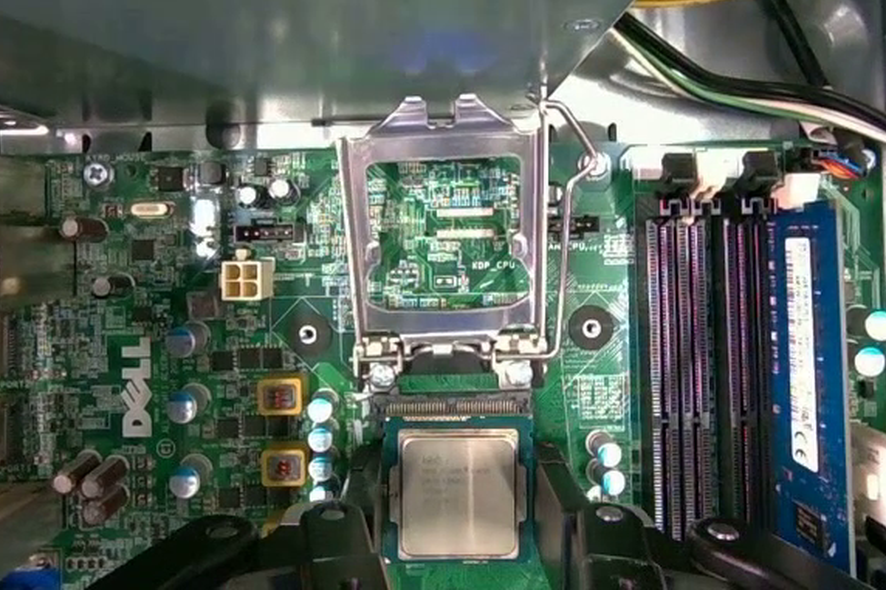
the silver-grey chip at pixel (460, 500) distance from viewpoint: 150 millimetres
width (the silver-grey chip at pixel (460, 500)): 31 millimetres
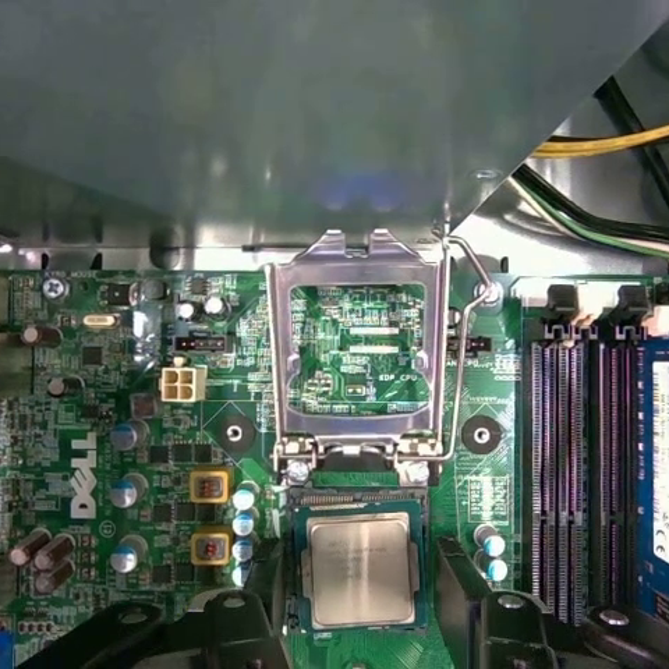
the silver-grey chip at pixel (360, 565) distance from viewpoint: 160 millimetres
